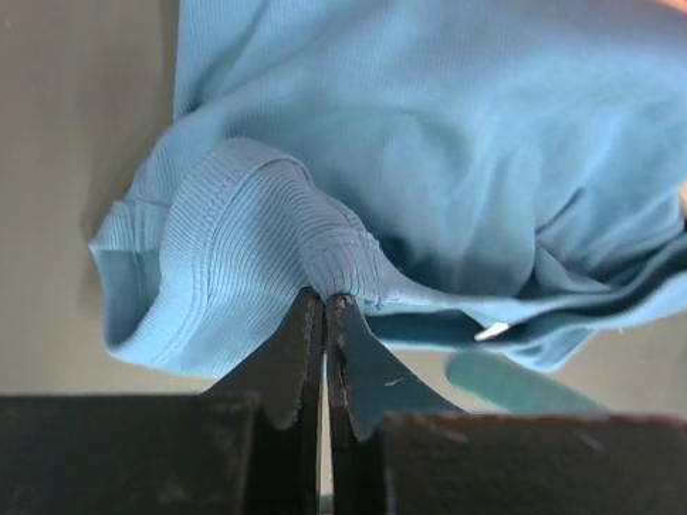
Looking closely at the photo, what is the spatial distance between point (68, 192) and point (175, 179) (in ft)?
0.166

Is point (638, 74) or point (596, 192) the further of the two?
point (596, 192)

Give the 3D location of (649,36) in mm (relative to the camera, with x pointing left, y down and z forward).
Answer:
(-107, -78, 193)

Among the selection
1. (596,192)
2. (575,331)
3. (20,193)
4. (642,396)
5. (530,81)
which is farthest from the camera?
(642,396)

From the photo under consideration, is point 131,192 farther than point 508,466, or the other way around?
point 131,192

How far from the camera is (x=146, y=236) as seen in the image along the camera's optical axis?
8.32 inches

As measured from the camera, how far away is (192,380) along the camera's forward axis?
275mm

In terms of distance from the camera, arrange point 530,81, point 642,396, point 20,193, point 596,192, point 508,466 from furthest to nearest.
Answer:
point 642,396 → point 596,192 → point 20,193 → point 530,81 → point 508,466

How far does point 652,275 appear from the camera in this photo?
12.18 inches

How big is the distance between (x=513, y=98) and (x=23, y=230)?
0.196m

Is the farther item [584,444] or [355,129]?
[355,129]

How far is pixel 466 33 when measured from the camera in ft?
0.588

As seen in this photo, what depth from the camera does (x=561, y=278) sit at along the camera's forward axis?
0.996 feet

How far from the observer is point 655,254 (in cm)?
31.4

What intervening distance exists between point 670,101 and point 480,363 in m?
0.178

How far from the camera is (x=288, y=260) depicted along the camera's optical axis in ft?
0.505

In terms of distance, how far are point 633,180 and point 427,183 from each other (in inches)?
4.50

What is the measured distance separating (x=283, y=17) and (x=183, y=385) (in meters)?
0.181

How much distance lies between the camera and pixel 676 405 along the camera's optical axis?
0.431 m

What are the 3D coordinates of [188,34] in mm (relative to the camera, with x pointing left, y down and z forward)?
(56, -80, 193)

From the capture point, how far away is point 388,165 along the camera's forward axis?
8.28 inches

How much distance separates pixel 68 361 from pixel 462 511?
25.8 centimetres

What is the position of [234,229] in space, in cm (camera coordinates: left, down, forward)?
(3.2, -0.8, 15.9)
